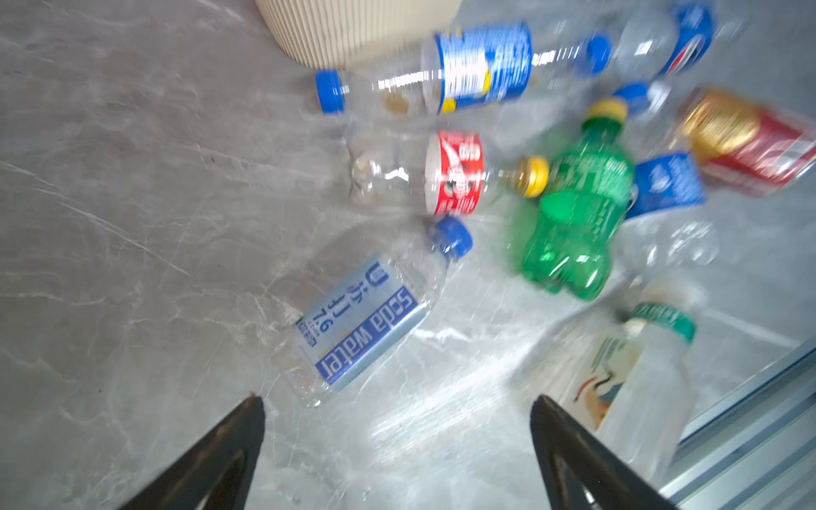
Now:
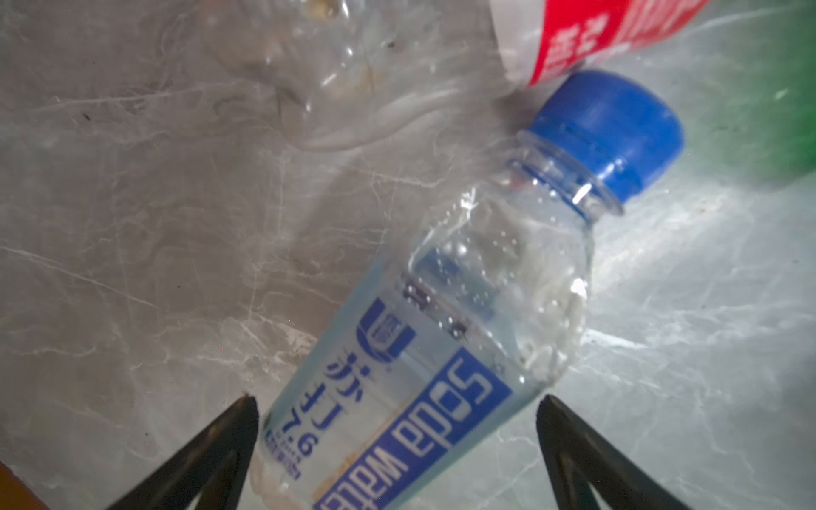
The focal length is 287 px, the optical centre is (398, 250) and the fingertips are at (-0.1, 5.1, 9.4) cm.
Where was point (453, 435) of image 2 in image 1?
[394, 321]
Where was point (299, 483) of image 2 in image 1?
[313, 349]
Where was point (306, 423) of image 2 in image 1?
[329, 314]
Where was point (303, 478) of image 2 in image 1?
[317, 345]
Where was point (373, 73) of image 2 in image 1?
[377, 195]
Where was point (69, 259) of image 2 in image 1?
[133, 229]
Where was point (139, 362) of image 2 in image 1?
[142, 317]
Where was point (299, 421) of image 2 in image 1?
[325, 313]
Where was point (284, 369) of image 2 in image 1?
[272, 335]
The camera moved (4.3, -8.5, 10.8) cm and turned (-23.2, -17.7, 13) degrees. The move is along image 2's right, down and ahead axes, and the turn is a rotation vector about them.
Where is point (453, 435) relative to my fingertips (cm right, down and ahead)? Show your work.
Same point in image 1: (394, 321)
Lens distortion: small
Without the rotation = (394, 321) rotated by (23.2, 17.7, -13) degrees = (488, 192)
Parallax in y = 192 - 435 = -243 px
Pixels from centre = 192 - 250 = -58 px
Depth = (focal length * move down - pixels from centre * move ahead) / parallax = (287 * (-8.5) - (-58) * 10.8) / (-243) = (-2439.5 - (-626.4)) / (-243) = -1813.1 / (-243) = 7.5 cm
Right of the camera ~ 1.4 cm
Down from the camera ~ 4.5 cm
From the fingertips = (right, down, depth) - fingertips = (1.4, 4.5, 7.5) - (-0.1, 5.1, 9.4) = (1.5, -0.6, -1.9) cm
Between the fingers? maybe
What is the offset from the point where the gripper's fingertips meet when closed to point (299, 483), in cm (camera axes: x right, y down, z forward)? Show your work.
Same point in image 1: (313, 349)
Lens distortion: small
Without the rotation = (313, 349) rotated by (23.2, 17.7, -13) degrees = (416, 233)
Parallax in y = 233 - 483 = -250 px
Pixels from centre = 233 - 250 = -17 px
Depth = (focal length * move down - pixels from centre * move ahead) / parallax = (287 * (-8.5) - (-17) * 10.8) / (-250) = (-2439.5 - (-183.6)) / (-250) = -2255.9 / (-250) = 9.0 cm
Right of the camera ~ -3.1 cm
Down from the camera ~ 6.9 cm
From the fingertips = (right, down, depth) - fingertips = (-3.1, 6.9, 9.0) - (-0.1, 5.1, 9.4) = (-3.0, 1.8, -0.4) cm
Between the fingers? maybe
